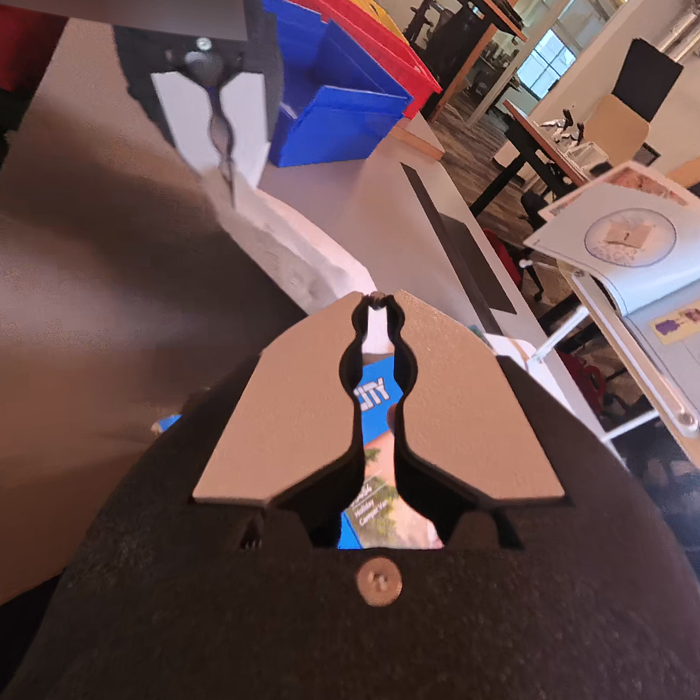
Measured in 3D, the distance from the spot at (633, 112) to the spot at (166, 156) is 2.19 metres.
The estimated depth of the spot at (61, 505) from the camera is 0.22 metres.
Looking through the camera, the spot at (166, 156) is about 0.41 metres away.
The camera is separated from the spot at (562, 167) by 1.71 metres.
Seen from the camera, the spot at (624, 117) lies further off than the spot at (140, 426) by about 1.39 metres.
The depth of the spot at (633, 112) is 1.60 metres.
